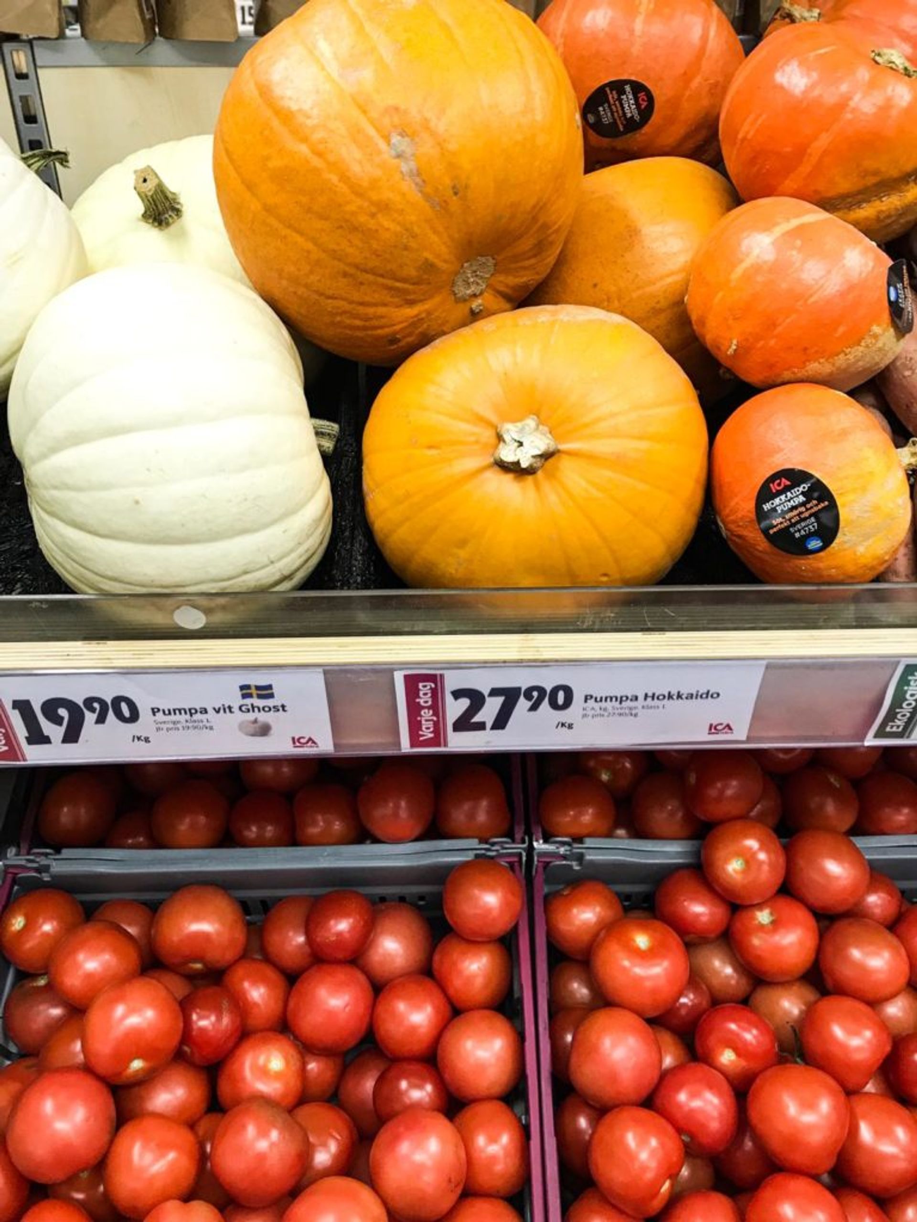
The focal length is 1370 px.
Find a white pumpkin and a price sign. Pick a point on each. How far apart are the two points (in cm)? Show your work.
White pumpkin: at (169, 437), depth: about 77.6 cm
Price sign: at (579, 703), depth: about 78.9 cm
Offset in the image plane: about 27.8 cm
Depth offset = 78.9 - 77.6 = 1.3 cm
Straight-line distance = sqrt(offset in the image plane^2 + depth offset^2) = sqrt(27.8^2 + 1.3^2) = 27.8 cm
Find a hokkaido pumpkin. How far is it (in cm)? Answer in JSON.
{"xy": [537, 455], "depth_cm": 79.7}
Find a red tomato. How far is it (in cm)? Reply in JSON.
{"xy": [798, 1117], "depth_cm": 87.9}
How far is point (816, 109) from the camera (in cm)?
86.5
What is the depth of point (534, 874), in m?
1.026
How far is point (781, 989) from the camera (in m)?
0.987
